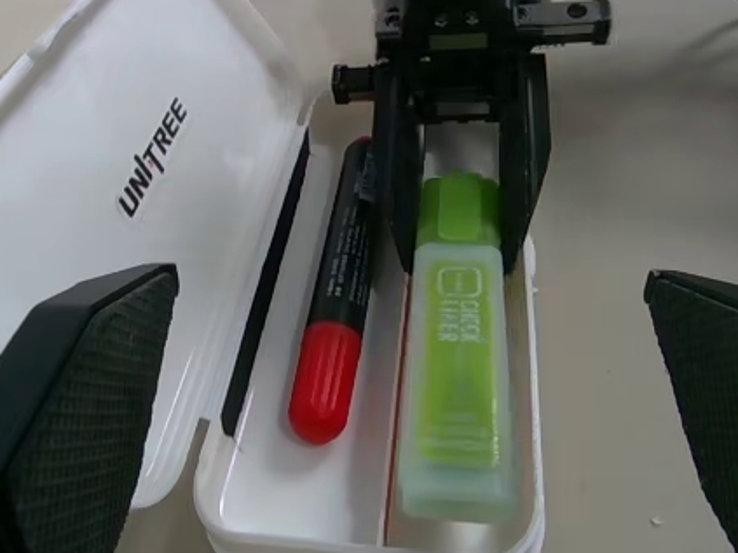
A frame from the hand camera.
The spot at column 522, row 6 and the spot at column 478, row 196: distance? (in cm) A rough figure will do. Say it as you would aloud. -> six centimetres
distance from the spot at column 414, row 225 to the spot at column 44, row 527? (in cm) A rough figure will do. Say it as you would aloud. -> seventeen centimetres
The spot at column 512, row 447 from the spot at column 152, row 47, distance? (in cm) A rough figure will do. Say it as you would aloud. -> seventeen centimetres
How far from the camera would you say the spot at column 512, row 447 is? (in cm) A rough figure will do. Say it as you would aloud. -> seventeen centimetres
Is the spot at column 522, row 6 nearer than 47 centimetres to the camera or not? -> yes
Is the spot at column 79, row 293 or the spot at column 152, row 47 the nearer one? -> the spot at column 79, row 293
